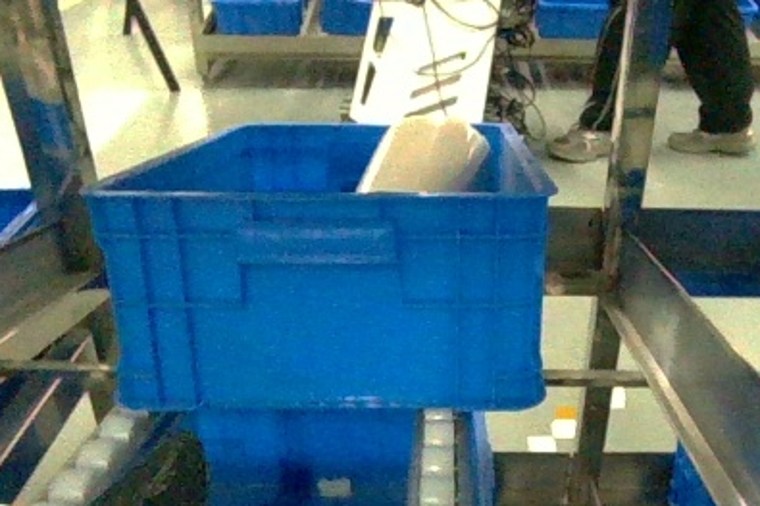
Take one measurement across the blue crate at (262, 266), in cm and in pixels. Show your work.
Physical size ≈ 29.8 cm
Edges: (106, 266), (543, 266)
Size in the image = 543 − 106 = 437 px
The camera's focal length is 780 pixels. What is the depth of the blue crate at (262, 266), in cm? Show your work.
Distance from the camera = focal length × physical size ÷ size in the image = 780 × 29.8 ÷ 437 = 53.2 cm
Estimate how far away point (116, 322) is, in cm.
54.1
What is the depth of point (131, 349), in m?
0.548
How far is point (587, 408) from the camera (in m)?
1.094
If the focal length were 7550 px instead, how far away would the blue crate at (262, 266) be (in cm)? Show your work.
Distance from the camera = focal length × physical size ÷ size in the image = 7550 × 29.8 ÷ 437 = 514.9 cm
